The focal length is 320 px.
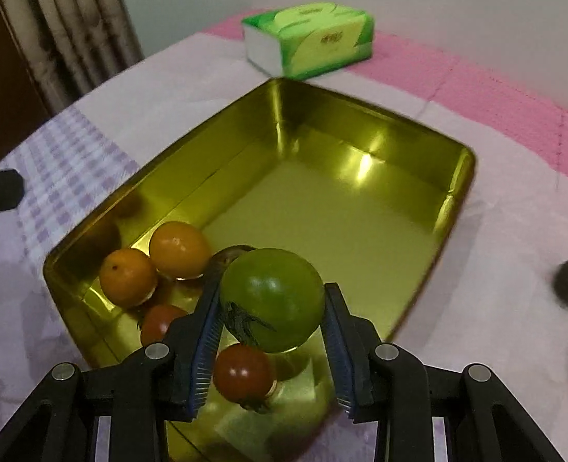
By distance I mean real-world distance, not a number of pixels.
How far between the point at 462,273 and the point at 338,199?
0.329 feet

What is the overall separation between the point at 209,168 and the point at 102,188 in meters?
0.106

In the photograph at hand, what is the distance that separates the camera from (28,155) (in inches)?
12.39

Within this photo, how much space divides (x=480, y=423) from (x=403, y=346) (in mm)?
113

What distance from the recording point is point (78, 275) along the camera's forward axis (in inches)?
7.21

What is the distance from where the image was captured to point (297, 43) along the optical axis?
289mm

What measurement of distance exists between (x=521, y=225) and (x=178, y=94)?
1.220ft

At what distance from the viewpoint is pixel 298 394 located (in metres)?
0.152

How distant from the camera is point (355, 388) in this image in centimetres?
7.1

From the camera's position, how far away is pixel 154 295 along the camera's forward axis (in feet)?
0.630

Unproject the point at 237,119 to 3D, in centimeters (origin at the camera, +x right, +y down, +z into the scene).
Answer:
(-3.6, -8.7, 23.8)

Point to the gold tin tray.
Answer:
(458,189)

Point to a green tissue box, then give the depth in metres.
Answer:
(310,38), 0.292 metres

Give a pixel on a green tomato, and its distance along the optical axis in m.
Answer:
(272, 298), 0.098 m

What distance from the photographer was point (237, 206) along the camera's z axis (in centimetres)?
22.8

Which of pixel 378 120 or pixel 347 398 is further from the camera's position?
pixel 378 120

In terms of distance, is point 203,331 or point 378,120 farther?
point 378,120

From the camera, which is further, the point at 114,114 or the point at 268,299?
the point at 114,114

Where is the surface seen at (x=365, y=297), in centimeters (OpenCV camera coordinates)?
(4.8, 3.9, 18.0)

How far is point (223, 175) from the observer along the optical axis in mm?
247
